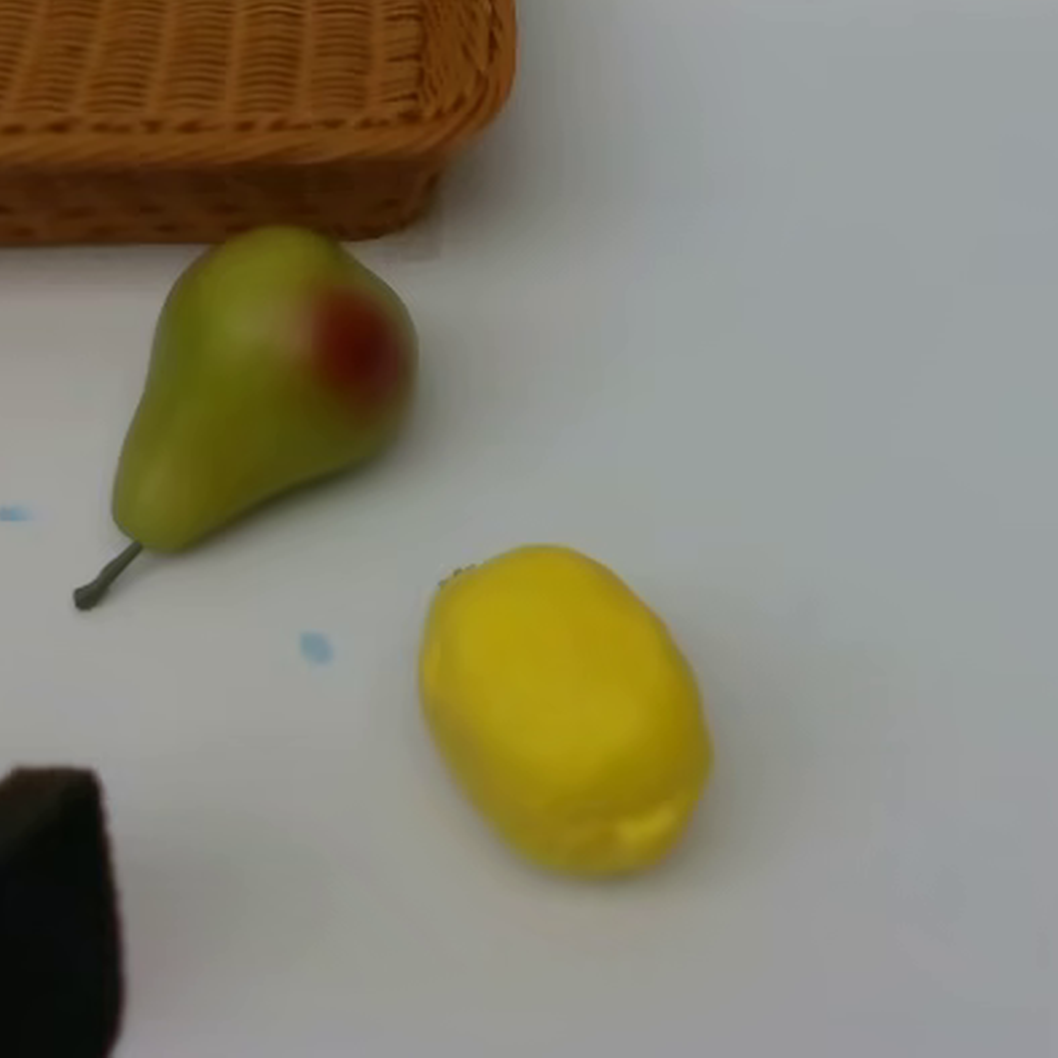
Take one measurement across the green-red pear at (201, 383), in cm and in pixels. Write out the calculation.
Physical span: about 6.0 cm
Opposite edges: (162, 310), (265, 501)
Span in pixels = sqrt((265 - 162)^2 + (501 - 310)^2) = 217 px
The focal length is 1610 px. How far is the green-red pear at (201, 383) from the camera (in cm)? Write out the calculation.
Distance from the camera = focal length * physical span / span in pixels = 1610 * 6.0 / 217 = 44.5 cm
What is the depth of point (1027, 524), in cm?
47.3
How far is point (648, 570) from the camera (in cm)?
45.8
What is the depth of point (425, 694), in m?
0.389
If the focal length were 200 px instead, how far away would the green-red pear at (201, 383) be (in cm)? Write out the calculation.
Distance from the camera = focal length * physical span / span in pixels = 200 * 6.0 / 217 = 5.5 cm
